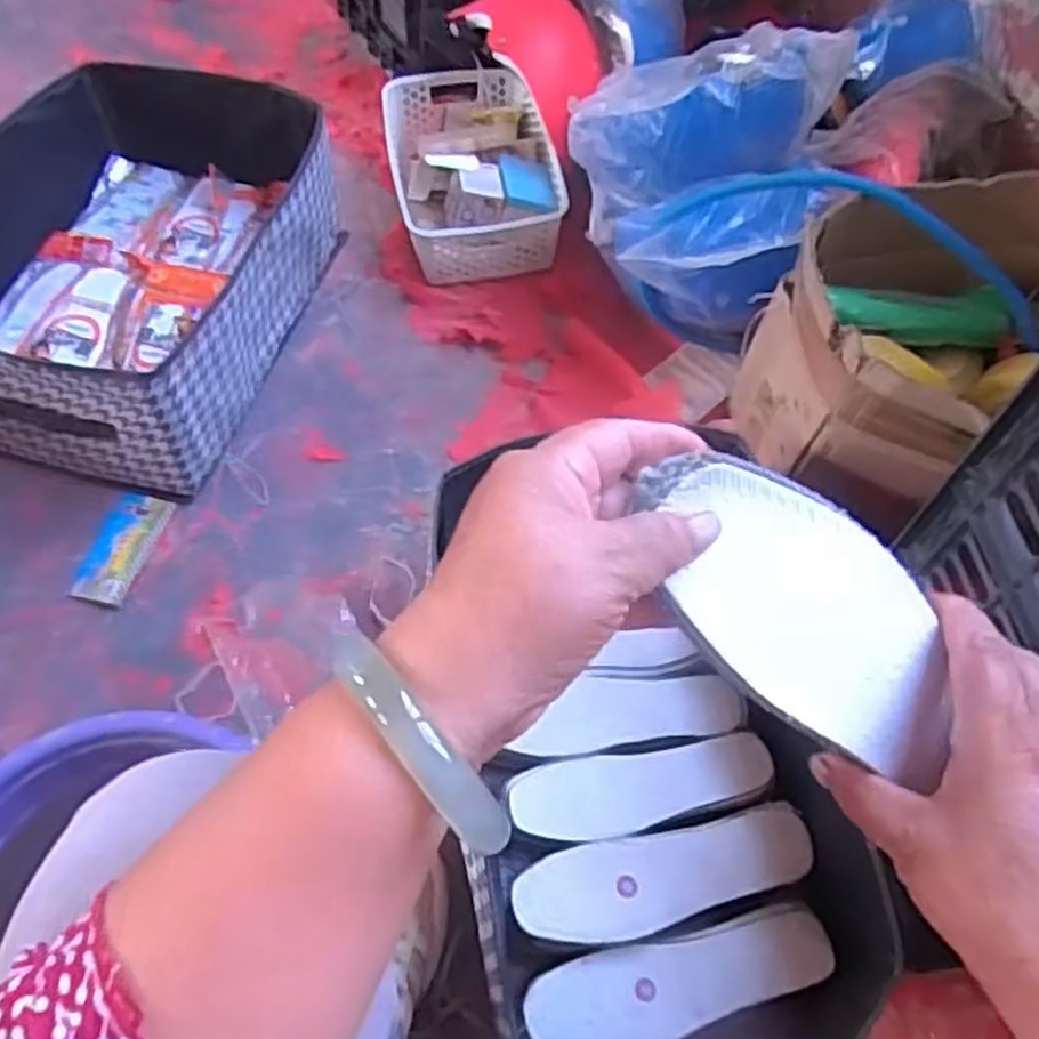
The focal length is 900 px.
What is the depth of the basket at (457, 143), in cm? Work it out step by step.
Opposite edges: (455, 70), (498, 278)
True size ≈ 26.9 cm
Apparent size = √((498 − 455)² + (278 − 70)²) = 212 px
Distance = focal length × true size ÷ apparent size = 900 × 26.9 ÷ 212 = 114.2 cm
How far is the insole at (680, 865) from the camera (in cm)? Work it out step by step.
Opposite edges: (514, 914), (813, 846)
True size ≈ 23.4 cm
Apparent size = √((813 − 514)² + (914 − 846)²) = 307 px
Distance = focal length × true size ÷ apparent size = 900 × 23.4 ÷ 307 = 68.6 cm
